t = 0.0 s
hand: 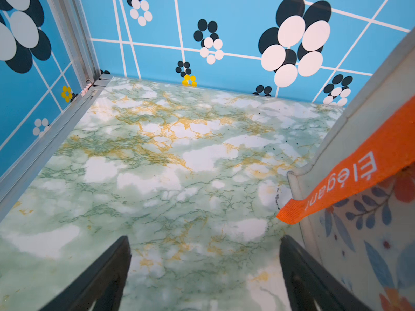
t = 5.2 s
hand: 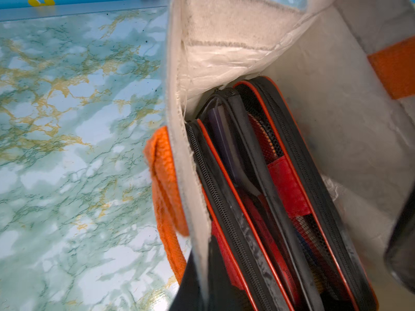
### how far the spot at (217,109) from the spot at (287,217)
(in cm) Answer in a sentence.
They're about 11.0 centimeters apart.

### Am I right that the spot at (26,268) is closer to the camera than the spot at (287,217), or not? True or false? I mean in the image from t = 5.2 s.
False.

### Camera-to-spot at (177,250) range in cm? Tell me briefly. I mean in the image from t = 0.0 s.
Depth: 18.9 centimeters.

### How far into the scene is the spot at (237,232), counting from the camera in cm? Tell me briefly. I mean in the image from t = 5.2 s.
About 14.9 centimeters.

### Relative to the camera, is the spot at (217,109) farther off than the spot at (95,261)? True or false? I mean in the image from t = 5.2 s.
False.

